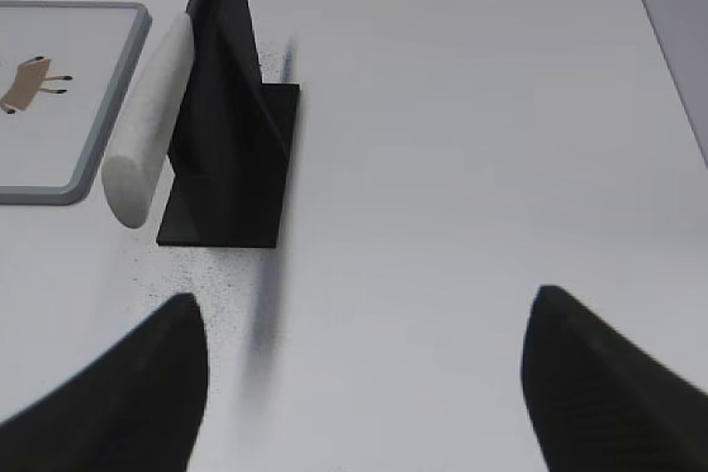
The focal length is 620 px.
1. What's the minimum gripper opening that fits around the handle, in cm? Format: JSON
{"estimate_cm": 2.4}
2. distance camera the handle
(Unit: cm) Format: JSON
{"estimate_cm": 27.1}
3. Depth to the stand, please. (Unit: cm) Format: JSON
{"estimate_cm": 40.8}
